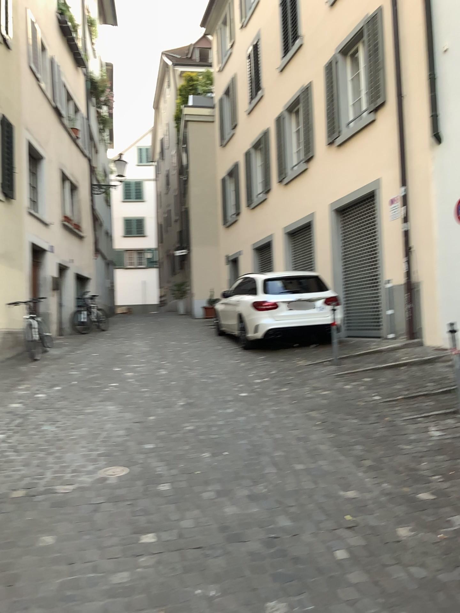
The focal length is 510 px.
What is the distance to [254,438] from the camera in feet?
13.7

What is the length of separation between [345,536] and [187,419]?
2328 mm

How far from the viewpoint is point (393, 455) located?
3.75 metres

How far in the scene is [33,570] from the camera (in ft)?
7.75

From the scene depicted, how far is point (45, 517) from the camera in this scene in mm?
2850

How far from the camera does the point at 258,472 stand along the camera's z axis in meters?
3.47

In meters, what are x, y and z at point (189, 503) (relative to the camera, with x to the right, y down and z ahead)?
(-0.24, 1.16, 3.01)

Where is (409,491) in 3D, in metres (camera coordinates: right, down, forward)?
(1.09, 1.14, 3.14)

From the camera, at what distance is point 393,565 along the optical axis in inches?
92.9

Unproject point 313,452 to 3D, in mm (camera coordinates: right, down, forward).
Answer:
(618, 1103, 3824)

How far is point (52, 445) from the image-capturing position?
4.00m

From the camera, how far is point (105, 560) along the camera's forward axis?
7.99ft

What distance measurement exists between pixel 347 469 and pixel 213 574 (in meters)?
1.48

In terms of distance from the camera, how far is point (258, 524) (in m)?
2.74
